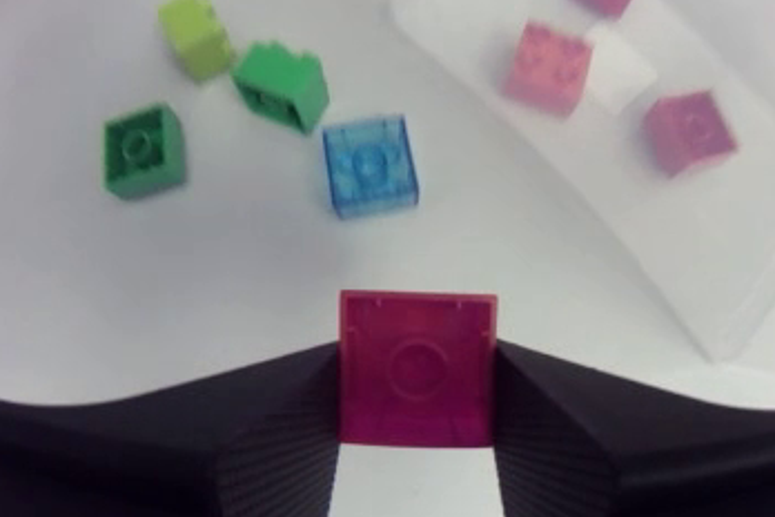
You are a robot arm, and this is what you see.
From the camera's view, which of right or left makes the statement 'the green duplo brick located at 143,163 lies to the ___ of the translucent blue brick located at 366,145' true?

left

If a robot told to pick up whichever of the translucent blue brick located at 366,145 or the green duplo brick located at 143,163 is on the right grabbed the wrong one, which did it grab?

the green duplo brick

